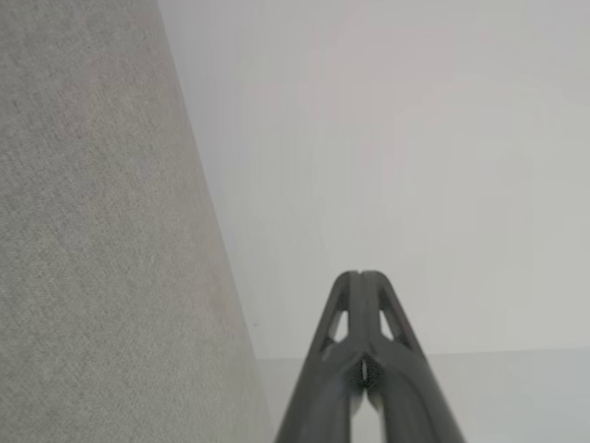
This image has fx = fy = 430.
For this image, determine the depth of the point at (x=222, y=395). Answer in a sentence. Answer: Measured from the camera, the point at (x=222, y=395) is 0.411 m away.
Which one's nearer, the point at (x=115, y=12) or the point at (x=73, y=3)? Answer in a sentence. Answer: From the camera's viewpoint, the closer of the point at (x=115, y=12) and the point at (x=73, y=3) is the point at (x=73, y=3).
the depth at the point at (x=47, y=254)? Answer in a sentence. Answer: In camera coordinates, the point at (x=47, y=254) has a depth of 0.208 m.
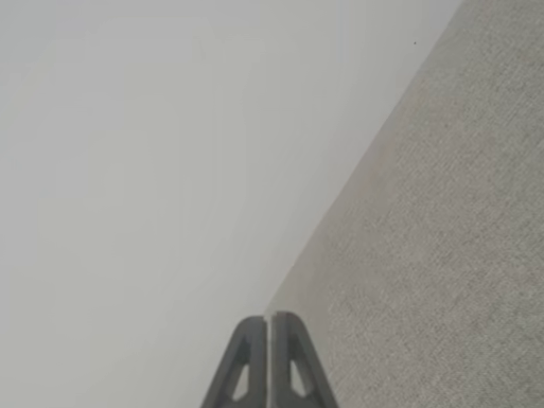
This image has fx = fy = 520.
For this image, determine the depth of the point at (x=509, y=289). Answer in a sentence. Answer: Measured from the camera, the point at (x=509, y=289) is 0.207 m away.
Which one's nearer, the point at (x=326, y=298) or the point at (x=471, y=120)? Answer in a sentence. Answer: From the camera's viewpoint, the closer of the point at (x=326, y=298) and the point at (x=471, y=120) is the point at (x=471, y=120).
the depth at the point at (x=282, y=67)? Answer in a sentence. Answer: In camera coordinates, the point at (x=282, y=67) has a depth of 0.526 m.
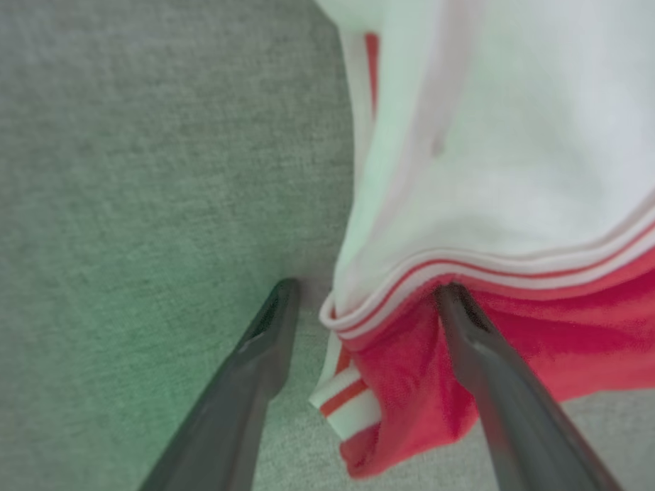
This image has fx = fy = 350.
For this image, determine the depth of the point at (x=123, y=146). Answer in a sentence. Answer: Measured from the camera, the point at (x=123, y=146) is 0.085 m away.
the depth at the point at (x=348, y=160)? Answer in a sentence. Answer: In camera coordinates, the point at (x=348, y=160) has a depth of 0.088 m.
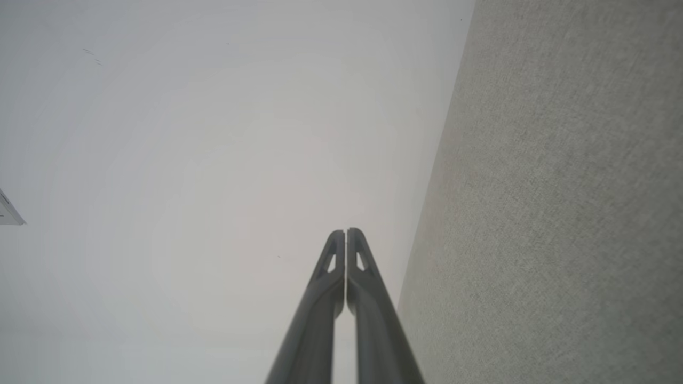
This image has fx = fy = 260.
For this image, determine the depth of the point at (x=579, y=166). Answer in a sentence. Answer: Measured from the camera, the point at (x=579, y=166) is 0.145 m away.
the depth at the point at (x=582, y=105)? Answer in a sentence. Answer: In camera coordinates, the point at (x=582, y=105) has a depth of 0.143 m.
